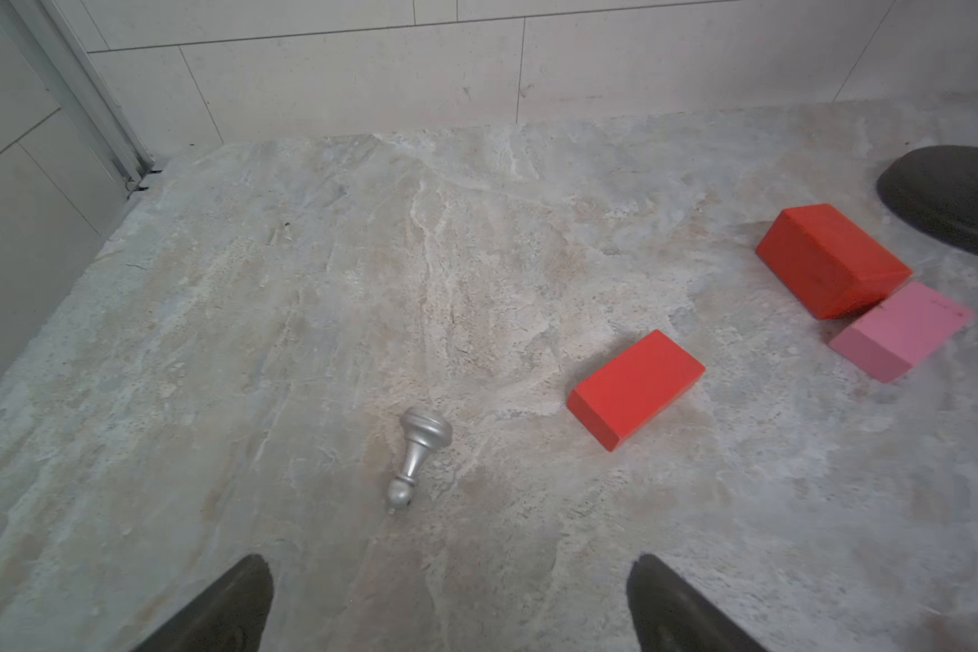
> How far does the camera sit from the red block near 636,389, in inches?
6.7 inches
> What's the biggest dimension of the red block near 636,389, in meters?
0.060 meters
